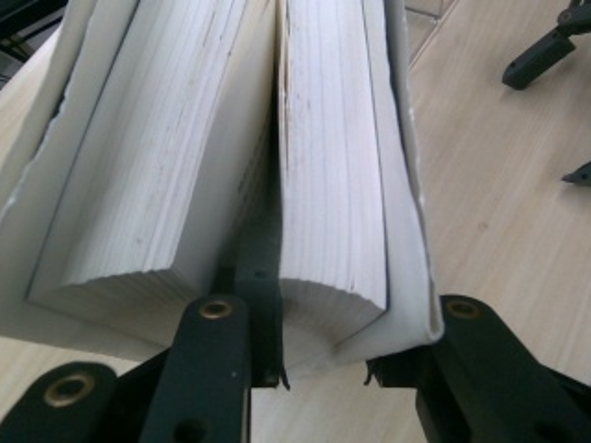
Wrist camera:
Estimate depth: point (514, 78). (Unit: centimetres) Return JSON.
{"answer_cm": 27.8}
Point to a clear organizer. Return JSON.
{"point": null}
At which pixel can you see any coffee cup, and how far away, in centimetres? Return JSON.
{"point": null, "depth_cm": null}
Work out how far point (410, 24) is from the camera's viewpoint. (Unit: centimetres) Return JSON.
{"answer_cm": 32.4}
